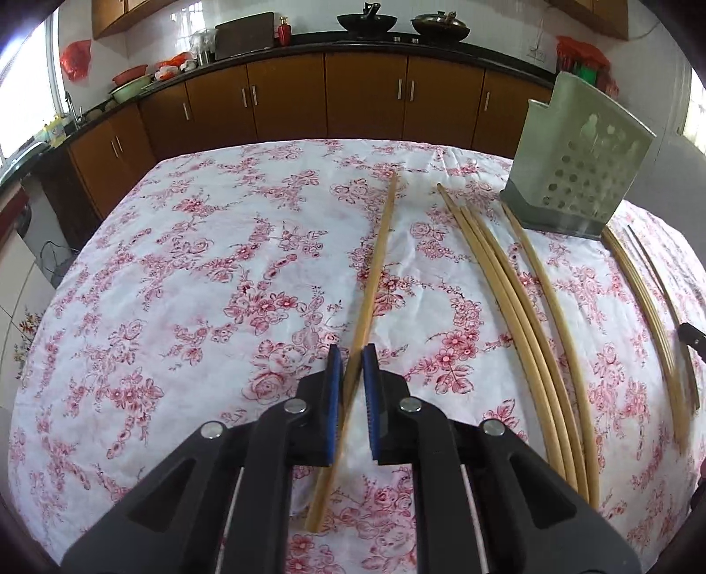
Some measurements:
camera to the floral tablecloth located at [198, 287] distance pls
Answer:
0.156 m
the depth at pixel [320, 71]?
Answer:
0.941 m
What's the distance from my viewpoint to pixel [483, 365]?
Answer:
0.125 m
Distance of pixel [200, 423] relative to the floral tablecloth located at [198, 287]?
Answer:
0.087 m
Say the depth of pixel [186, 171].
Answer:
0.270 m
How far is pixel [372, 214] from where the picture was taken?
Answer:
0.201 m
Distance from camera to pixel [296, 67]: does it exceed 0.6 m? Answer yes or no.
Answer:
Yes
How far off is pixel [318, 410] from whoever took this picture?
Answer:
0.074 m
